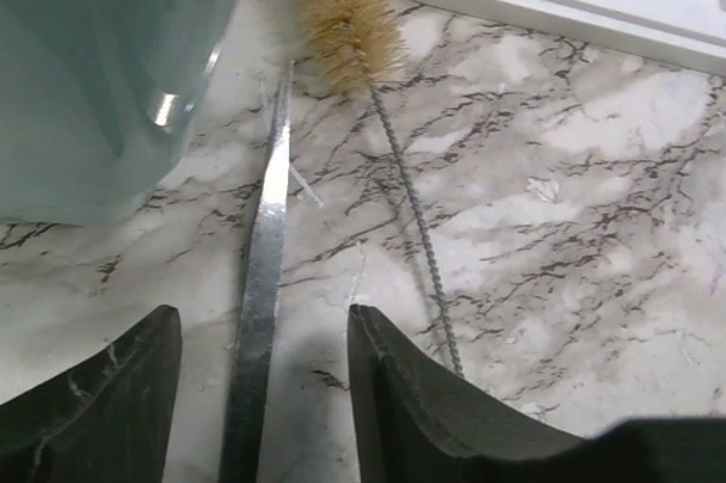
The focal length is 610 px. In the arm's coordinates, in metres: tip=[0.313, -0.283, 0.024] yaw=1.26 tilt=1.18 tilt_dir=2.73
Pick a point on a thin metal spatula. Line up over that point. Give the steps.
Thin metal spatula: at (263, 260)
Spot straight below the gripper: (259, 326)
Error right in the image ≈ 0.001 m
Error up in the image ≈ 0.017 m
Image right, in the arm's axes = (cos(yaw), sin(yaw)) = (cos(1.26), sin(1.26)) = (0.306, 0.952)
Image up, in the arm's axes = (-sin(yaw), cos(yaw)) = (-0.952, 0.306)
Move = error right × image right + error up × image up = 0.001 × (0.306, 0.952) + 0.017 × (-0.952, 0.306) = (-0.016, 0.006) m
New position = tip + move = (0.313, -0.283) + (-0.016, 0.006) = (0.297, -0.277) m
Distance to move = √((-0.016)² + 0.006²) = 0.017 m
Lined up before moving (within 0.02 m)? 0.017 < 0.02, so yes
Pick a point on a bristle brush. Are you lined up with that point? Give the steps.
Bristle brush: at (346, 14)
Spot straight below the gripper: (259, 326)
Error right in the image ≈ 0.020 m
Error up in the image ≈ 0.083 m
Image right, in the arm's axes = (cos(yaw), sin(yaw)) = (cos(1.26), sin(1.26)) = (0.306, 0.952)
Image up, in the arm's axes = (-sin(yaw), cos(yaw)) = (-0.952, 0.306)
Move = error right × image right + error up × image up = 0.020 × (0.306, 0.952) + 0.083 × (-0.952, 0.306) = (-0.073, 0.044) m
New position = tip + move = (0.313, -0.283) + (-0.073, 0.044) = (0.240, -0.239) m
Distance to move = √((-0.073)² + 0.044²) = 0.085 m
Lined up (within 0.02 m)? 0.085 ≥ 0.02, so no
